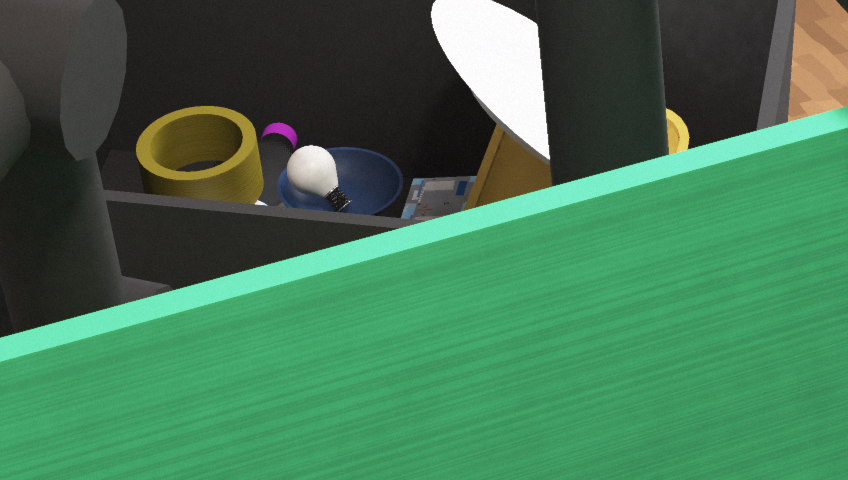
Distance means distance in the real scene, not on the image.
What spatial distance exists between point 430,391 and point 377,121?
949 millimetres

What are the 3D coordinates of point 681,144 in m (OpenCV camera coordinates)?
(0.208, -0.077, 2.662)

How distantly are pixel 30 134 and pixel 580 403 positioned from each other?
40.4cm

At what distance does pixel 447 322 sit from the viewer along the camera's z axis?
187.1cm

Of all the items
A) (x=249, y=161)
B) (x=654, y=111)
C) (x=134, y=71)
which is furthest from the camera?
(x=134, y=71)

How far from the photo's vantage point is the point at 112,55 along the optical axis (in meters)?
2.14

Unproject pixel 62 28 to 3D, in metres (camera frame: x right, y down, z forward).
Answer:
(-0.227, -0.133, 2.070)

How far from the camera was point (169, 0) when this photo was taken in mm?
2789

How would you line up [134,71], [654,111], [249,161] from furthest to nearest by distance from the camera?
[134,71], [249,161], [654,111]

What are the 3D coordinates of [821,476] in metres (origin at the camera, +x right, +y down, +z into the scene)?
(0.251, 0.149, 2.080)

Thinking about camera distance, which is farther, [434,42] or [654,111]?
[434,42]

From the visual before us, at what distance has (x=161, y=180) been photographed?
2618mm

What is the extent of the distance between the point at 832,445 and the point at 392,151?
844mm

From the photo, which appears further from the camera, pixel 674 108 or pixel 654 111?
pixel 674 108

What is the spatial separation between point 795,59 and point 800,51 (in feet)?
0.07

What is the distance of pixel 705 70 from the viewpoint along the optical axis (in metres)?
2.74

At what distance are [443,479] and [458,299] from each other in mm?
128

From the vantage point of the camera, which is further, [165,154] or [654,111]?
[165,154]

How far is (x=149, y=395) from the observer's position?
1802 millimetres

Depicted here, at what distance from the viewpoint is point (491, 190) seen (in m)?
2.65

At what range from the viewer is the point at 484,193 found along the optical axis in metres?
2.65

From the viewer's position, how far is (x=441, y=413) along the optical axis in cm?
190.6

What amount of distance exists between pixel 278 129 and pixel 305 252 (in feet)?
1.28
